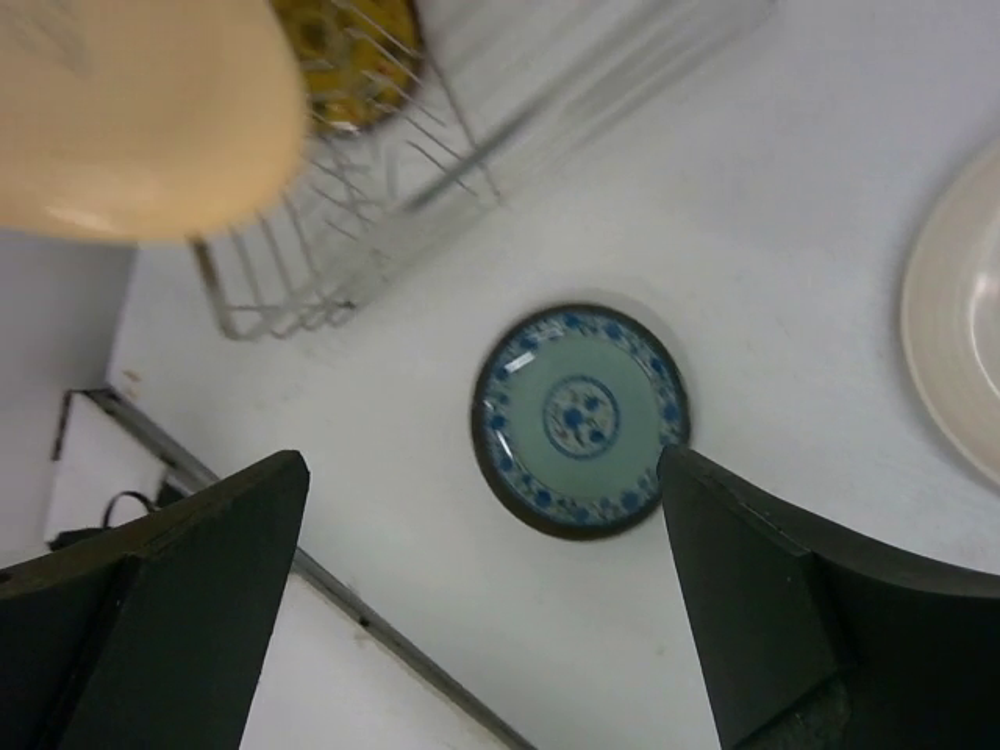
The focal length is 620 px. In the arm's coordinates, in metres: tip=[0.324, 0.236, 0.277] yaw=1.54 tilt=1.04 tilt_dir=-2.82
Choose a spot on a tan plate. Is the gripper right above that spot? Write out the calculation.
Tan plate: at (953, 274)
Where the gripper would land: (709, 436)
Gap right in the image: about 0.121 m
Gap up in the image: about 0.080 m
Image right, in the arm's axes = (cos(yaw), sin(yaw)) = (cos(1.54), sin(1.54)) = (0.031, 1.000)
Image up, in the arm's axes = (-sin(yaw), cos(yaw)) = (-1.000, 0.031)
Move = gap right * image right + gap up * image up = 0.121 * (0.031, 1.000) + 0.080 * (-1.000, 0.031) = (-0.076, 0.123) m
New position = tip + move = (0.324, 0.236) + (-0.076, 0.123) = (0.248, 0.359) m
Length of the move = sqrt((-0.076)^2 + 0.123^2) = 0.145 m
Lined up (within 0.02 m)? 0.145 >= 0.02, so no
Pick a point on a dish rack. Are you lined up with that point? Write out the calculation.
Dish rack: at (525, 78)
Where the gripper would land: (709, 436)
Gap right in the image: about -0.107 m
Gap up in the image: about 0.240 m
Image right, in the arm's axes = (cos(yaw), sin(yaw)) = (cos(1.54), sin(1.54)) = (0.031, 1.000)
Image up, in the arm's axes = (-sin(yaw), cos(yaw)) = (-1.000, 0.031)
Move = gap right * image right + gap up * image up = -0.107 * (0.031, 1.000) + 0.240 * (-1.000, 0.031) = (-0.243, -0.100) m
New position = tip + move = (0.324, 0.236) + (-0.243, -0.100) = (0.081, 0.136) m
Length of the move = sqrt((-0.243)^2 + (-0.100)^2) = 0.263 m
Lined up (within 0.02 m)? 0.263 >= 0.02, so no
